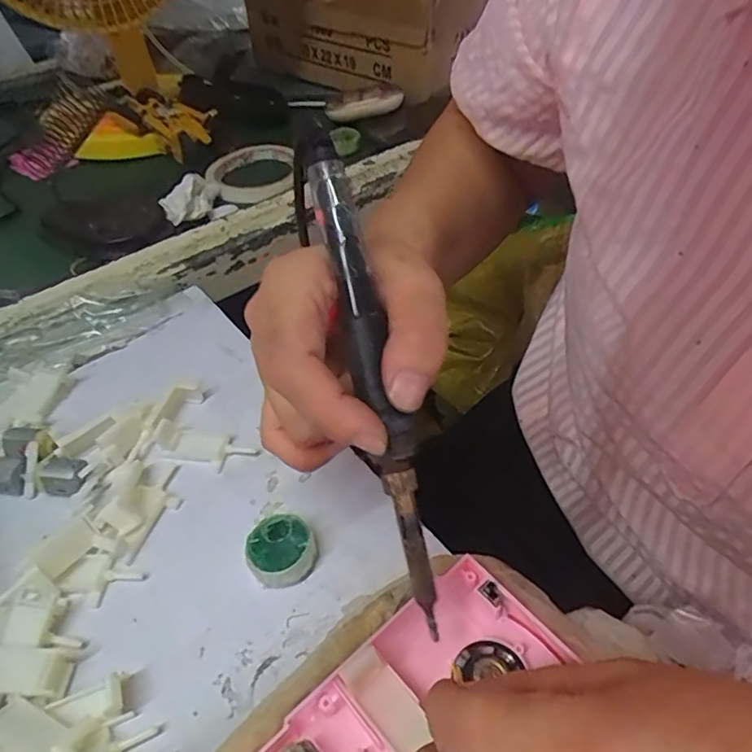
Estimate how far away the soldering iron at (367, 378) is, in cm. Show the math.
Edge pixels: (300, 129), (438, 641)
Actual size across the line of sight ≈ 20.0 cm
Size in pixels = √((438 - 300)² + (641 - 129)²) = 530 px
Focal length ≈ 570 px
Distance = focal length × actual size / size in pixels = 570 × 20.0 / 530 = 21.5 cm
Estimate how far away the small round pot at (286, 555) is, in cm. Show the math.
Edge pixels: (281, 513), (281, 588)
Actual size across the line of sight ≈ 3.7 cm
Size in pixels = 588 - 513 = 75 px
Distance = focal length × actual size / size in pixels = 570 × 3.7 / 75 = 28.1 cm
